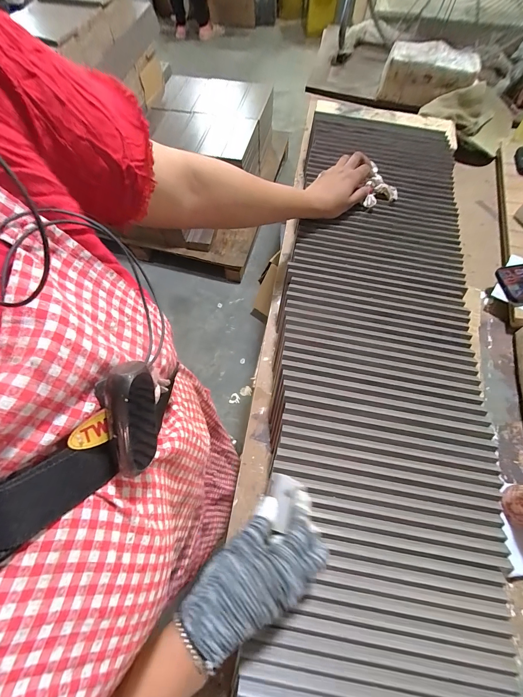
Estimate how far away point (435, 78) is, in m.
0.690
